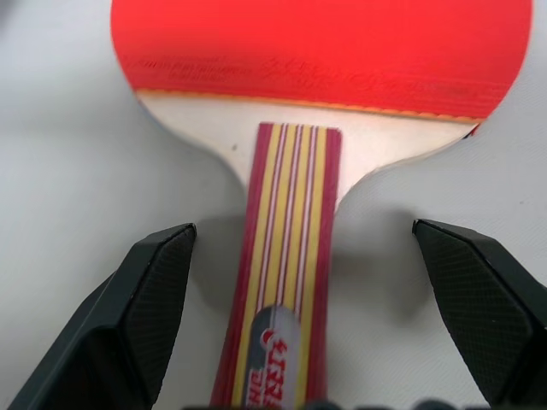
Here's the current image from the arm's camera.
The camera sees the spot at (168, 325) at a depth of 2.9 inches.
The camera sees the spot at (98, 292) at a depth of 2.6 inches.
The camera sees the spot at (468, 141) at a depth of 4.5 inches.
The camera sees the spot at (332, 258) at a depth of 4.0 inches.
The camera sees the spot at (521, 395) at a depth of 2.4 inches.
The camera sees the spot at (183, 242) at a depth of 3.3 inches.
